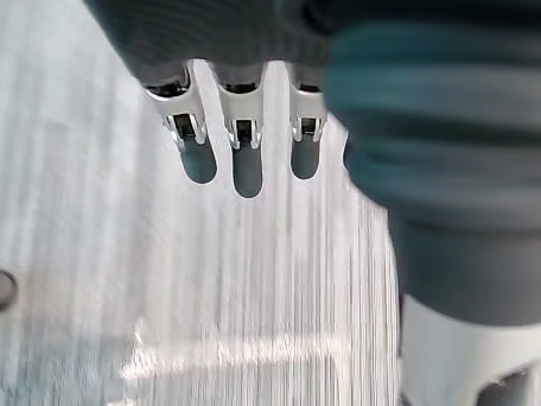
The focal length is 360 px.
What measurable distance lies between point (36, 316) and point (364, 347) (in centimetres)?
53.6

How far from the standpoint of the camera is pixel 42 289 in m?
0.463

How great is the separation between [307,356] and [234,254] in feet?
0.722

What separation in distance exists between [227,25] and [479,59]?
4.5 centimetres

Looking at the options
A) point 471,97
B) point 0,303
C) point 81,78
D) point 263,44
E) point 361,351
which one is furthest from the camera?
point 361,351

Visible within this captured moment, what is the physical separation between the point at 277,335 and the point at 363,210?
0.976 ft

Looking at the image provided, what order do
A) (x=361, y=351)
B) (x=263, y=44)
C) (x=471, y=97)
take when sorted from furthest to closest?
(x=361, y=351), (x=263, y=44), (x=471, y=97)

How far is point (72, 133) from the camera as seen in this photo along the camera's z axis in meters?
0.518

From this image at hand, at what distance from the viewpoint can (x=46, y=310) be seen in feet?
1.507

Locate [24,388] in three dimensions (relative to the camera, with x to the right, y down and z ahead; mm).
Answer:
(-311, 235, 429)

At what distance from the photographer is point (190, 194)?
0.564 m

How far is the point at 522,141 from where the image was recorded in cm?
4.6

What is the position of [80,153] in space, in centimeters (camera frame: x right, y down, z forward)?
(-27.1, -6.9, 51.6)

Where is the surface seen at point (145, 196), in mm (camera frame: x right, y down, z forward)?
(-188, -9, 538)

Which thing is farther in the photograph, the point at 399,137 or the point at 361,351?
the point at 361,351

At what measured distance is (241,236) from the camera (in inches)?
22.94

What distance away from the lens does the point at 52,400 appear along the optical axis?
0.439m

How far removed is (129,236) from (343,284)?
380 millimetres

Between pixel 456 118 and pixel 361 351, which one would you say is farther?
pixel 361 351

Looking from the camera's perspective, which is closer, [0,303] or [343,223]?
[0,303]

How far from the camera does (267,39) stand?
7.4cm

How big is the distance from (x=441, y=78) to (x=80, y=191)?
543 millimetres

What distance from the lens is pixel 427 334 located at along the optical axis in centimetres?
6.2
